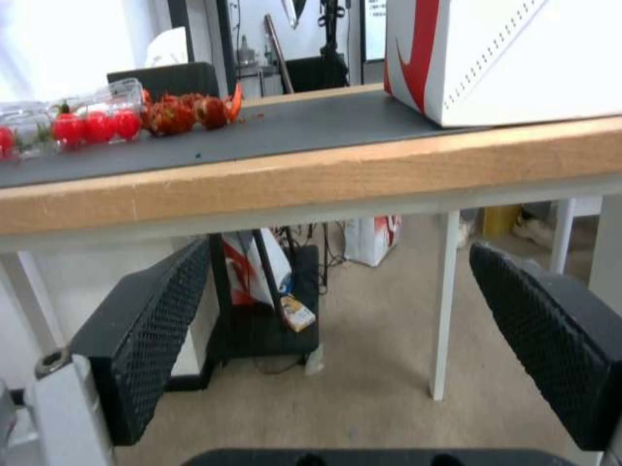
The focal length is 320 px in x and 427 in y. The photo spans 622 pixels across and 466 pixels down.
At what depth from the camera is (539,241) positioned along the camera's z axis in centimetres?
168.2

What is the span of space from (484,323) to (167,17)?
4.725 feet

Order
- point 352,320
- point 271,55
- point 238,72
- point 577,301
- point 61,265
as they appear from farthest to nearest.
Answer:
1. point 271,55
2. point 238,72
3. point 352,320
4. point 61,265
5. point 577,301

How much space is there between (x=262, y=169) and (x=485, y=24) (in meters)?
0.164

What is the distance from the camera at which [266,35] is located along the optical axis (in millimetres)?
2604

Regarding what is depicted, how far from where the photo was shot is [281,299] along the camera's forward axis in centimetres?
134.6

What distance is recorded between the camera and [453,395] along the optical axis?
1.035m

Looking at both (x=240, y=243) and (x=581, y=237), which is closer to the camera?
(x=240, y=243)

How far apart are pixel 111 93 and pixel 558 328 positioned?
1.950ft

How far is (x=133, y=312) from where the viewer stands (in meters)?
0.081

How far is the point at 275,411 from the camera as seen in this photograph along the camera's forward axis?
3.453 ft

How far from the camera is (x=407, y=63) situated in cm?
28.8

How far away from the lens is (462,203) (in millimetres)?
213

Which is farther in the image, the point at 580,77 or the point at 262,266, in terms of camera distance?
the point at 262,266

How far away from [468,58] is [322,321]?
123.4 centimetres

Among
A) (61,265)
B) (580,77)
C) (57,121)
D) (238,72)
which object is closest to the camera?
(580,77)

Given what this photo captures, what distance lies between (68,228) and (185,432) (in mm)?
970

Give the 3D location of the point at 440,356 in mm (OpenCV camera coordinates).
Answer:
(406, 287, 980)

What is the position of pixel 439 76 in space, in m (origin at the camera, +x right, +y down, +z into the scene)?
(0.091, -0.084, 0.222)

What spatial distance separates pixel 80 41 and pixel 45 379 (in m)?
0.965

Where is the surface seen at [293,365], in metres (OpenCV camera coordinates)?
(-0.067, 0.375, 1.200)

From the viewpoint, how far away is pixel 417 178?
20.1 centimetres

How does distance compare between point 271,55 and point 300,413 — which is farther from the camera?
point 271,55
